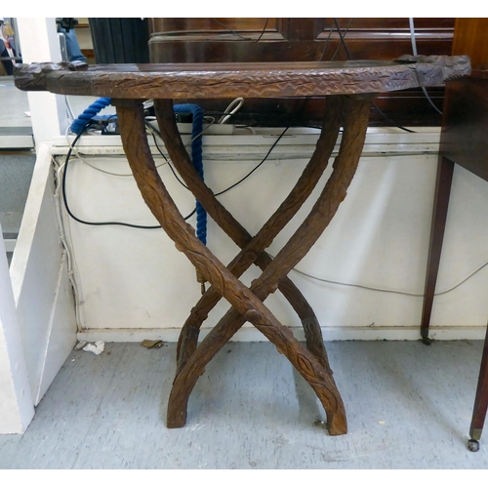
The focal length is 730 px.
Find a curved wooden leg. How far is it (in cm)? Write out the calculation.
Pixel: (217, 267)
Endpoints: (114, 101), (345, 428)
Apparent span = √((345 - 114)² + (428 - 101)²) = 400 px
Actual span ≈ 77.0 cm
Distance = focal length × actual span / apparent span = 730 × 77.0 / 400 = 140.5 cm
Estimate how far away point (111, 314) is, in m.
1.864
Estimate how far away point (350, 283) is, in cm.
183.4
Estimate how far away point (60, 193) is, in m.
1.748
